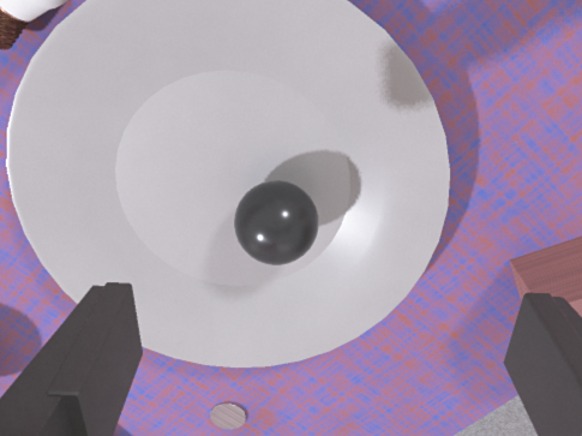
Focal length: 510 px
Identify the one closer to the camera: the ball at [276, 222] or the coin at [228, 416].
That's the ball.

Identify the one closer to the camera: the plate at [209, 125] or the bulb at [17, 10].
That's the bulb.

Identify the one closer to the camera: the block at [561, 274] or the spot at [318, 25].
That's the spot at [318, 25].

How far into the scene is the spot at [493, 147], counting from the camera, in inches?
9.8 in or so.

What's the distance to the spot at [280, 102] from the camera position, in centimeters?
23.6 cm, roughly.

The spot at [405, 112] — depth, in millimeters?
Roughly 224 mm from the viewpoint.

